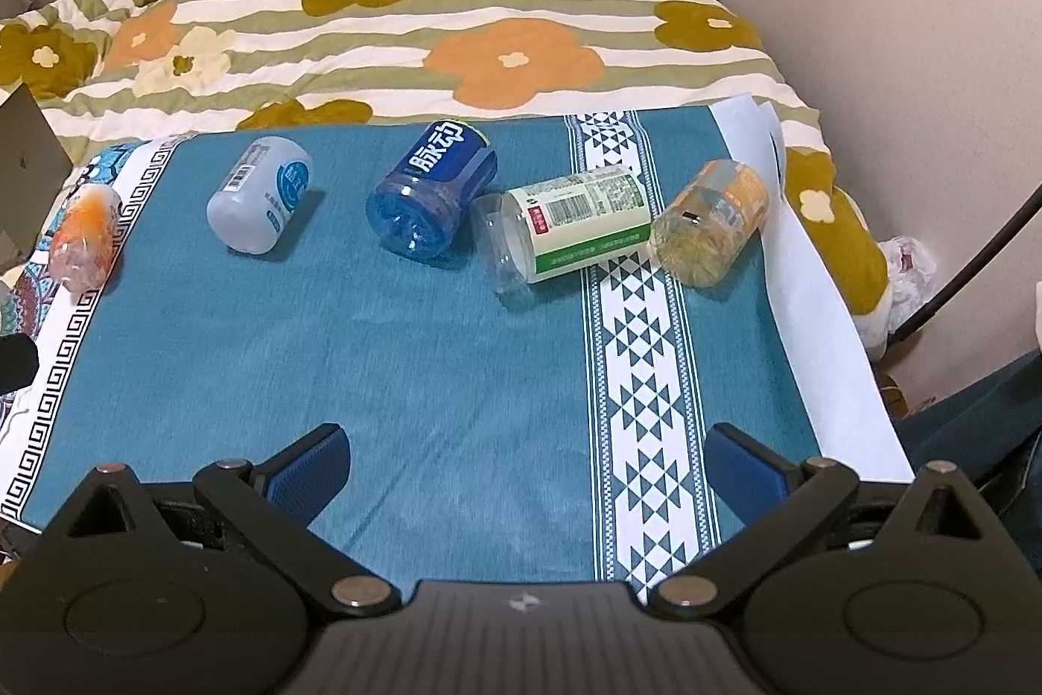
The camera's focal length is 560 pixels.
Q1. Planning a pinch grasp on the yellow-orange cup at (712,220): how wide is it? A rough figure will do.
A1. 55 mm.

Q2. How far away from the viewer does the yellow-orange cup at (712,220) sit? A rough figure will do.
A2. 329 mm.

